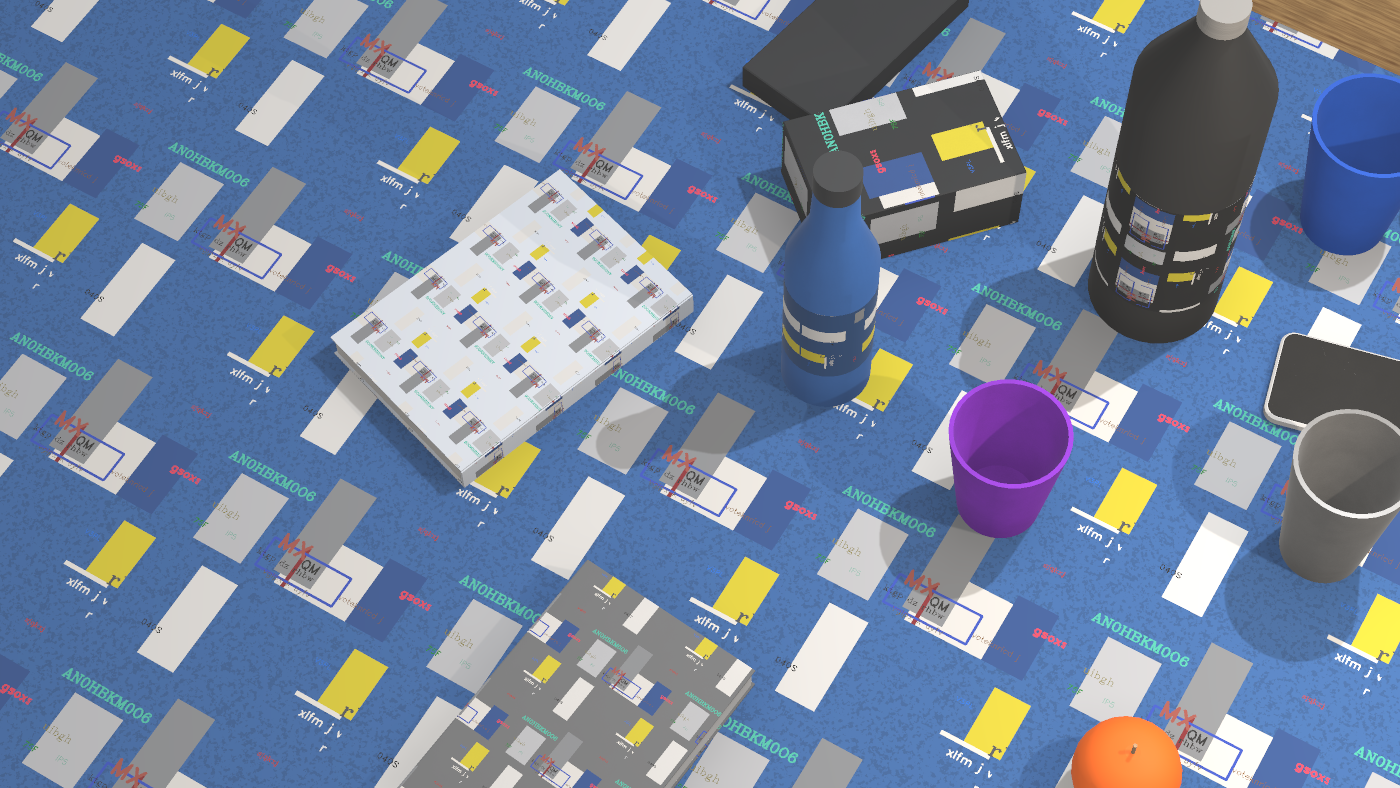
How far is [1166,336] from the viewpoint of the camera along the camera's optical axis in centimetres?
181.4

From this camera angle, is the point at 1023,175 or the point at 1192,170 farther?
the point at 1023,175

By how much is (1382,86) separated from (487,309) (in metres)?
0.611

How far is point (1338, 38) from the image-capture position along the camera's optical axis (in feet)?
8.946

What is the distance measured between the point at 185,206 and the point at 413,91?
0.181 m

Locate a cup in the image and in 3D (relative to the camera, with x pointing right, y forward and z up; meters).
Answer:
[1007, 451], at (0.199, 1.758, -0.037)

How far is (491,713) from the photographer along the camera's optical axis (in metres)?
1.669

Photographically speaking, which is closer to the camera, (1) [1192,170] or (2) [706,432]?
(1) [1192,170]

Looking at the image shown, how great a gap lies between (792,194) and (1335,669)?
48.7 centimetres

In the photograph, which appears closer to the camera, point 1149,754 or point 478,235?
point 1149,754

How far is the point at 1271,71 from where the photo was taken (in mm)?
1631

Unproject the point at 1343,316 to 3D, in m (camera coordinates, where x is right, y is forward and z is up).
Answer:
(0.433, 1.831, 0.052)

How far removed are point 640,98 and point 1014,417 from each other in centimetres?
38.4

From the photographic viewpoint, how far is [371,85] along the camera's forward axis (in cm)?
193.2

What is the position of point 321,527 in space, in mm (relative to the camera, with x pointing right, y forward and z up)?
(-245, 1757, -86)

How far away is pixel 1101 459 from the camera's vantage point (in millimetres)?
1778

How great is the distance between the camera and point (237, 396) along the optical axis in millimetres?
1806

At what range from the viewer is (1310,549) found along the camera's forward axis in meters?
1.692
